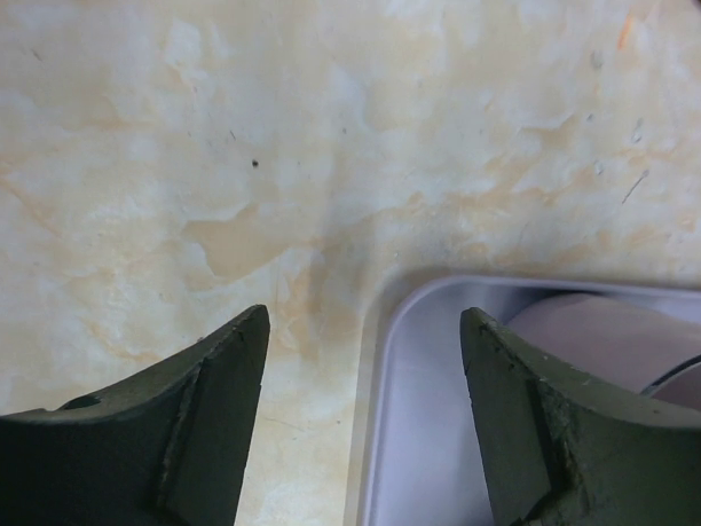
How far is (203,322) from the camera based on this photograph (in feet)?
0.63

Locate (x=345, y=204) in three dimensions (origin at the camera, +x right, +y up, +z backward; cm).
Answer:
(-0.2, 2.5, -19.0)

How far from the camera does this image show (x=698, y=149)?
206 mm

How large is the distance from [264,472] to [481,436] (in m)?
0.12

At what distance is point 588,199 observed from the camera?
0.667ft

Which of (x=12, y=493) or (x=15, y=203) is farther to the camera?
(x=15, y=203)

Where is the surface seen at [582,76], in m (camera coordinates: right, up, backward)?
(0.103, 0.083, -0.194)

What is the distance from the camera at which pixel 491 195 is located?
0.648 feet

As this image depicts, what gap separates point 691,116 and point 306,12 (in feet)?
0.59

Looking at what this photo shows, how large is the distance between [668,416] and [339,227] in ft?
0.48

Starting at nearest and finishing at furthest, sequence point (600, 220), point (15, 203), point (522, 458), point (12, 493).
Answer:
point (12, 493)
point (522, 458)
point (15, 203)
point (600, 220)

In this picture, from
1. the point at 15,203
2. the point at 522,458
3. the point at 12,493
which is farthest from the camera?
the point at 15,203

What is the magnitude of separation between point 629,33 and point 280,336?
0.20 meters

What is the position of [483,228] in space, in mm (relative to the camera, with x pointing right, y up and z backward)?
(60, 15, -199)

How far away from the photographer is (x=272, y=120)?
0.596 ft

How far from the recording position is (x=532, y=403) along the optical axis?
0.08 m

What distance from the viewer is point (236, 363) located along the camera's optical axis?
0.12 metres

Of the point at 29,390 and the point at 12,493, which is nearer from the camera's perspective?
the point at 12,493

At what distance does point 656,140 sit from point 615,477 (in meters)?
0.20

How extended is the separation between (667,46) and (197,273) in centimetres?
23.1

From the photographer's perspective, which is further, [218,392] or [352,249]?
[352,249]

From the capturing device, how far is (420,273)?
0.20 m

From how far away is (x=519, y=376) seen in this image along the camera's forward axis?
91 millimetres
